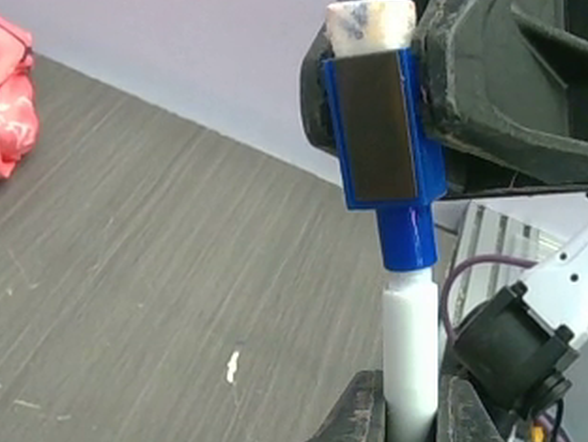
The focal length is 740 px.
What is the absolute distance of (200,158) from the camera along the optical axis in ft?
2.58

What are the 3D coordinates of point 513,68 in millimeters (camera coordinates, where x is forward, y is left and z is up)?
(126, -38, 26)

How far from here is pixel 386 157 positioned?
0.355ft

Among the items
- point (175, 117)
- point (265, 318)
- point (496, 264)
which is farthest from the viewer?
point (175, 117)

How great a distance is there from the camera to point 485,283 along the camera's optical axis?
0.75 m

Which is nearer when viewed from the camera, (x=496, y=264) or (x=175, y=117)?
(x=496, y=264)

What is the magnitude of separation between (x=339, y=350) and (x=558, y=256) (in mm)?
219

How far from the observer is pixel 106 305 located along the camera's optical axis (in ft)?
2.03

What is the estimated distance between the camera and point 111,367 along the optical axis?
0.58 meters

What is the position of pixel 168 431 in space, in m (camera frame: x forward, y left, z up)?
(0.544, 0.091, -0.154)

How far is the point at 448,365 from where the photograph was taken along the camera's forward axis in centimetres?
61.1

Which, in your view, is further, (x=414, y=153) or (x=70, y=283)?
(x=70, y=283)

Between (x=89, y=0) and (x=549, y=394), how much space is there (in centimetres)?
63.1

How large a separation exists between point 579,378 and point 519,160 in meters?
0.62

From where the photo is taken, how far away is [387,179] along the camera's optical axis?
0.358 ft

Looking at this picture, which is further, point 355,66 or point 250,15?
point 250,15

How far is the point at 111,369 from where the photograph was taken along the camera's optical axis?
574 millimetres

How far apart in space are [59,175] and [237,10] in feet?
0.81

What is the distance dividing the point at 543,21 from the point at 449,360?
50.7 cm

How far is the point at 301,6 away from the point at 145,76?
0.21m

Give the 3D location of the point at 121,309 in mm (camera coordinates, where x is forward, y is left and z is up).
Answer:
(619, 137, -73)

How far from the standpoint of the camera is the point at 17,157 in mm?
692

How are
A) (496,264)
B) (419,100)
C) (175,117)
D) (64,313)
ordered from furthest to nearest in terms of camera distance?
(175,117)
(496,264)
(64,313)
(419,100)
